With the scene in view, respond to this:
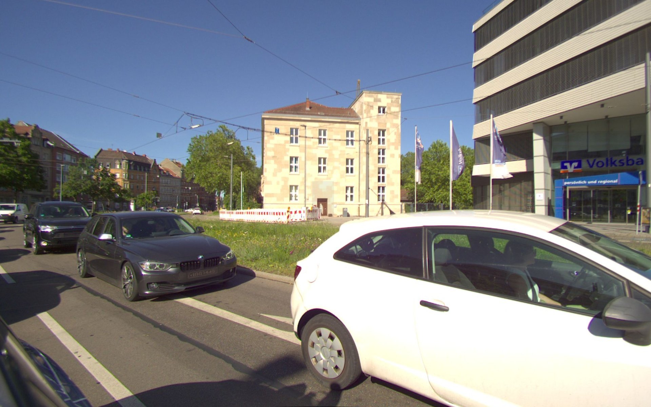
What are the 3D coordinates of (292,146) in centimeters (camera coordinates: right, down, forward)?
(-343, -681, 4212)

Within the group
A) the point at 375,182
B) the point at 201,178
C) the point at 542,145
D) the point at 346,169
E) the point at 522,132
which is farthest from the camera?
the point at 201,178

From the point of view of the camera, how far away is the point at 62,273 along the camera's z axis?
7.80 m

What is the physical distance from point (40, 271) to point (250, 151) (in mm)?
62862

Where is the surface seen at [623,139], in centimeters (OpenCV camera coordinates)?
(2364, -475, 2644)

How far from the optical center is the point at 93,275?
263 inches

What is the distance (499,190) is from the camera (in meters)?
35.3

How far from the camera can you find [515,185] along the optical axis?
1310 inches

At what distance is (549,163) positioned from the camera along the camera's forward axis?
2928 cm

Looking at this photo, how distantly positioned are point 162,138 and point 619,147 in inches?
1323

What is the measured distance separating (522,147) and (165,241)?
3381cm

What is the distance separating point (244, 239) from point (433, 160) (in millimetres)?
61909

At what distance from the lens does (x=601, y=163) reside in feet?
89.5

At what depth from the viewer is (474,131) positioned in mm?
34826

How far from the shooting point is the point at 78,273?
24.0 ft

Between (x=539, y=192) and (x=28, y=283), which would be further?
(x=539, y=192)

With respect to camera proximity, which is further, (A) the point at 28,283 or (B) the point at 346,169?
(B) the point at 346,169

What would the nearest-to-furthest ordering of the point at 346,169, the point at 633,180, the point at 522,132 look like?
the point at 633,180, the point at 522,132, the point at 346,169

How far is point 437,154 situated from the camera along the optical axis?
66763 mm

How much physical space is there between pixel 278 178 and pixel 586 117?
3048 centimetres

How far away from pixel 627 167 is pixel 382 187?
903 inches

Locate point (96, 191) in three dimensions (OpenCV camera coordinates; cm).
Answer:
(-4671, -230, 7042)

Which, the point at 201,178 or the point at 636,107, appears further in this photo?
the point at 201,178
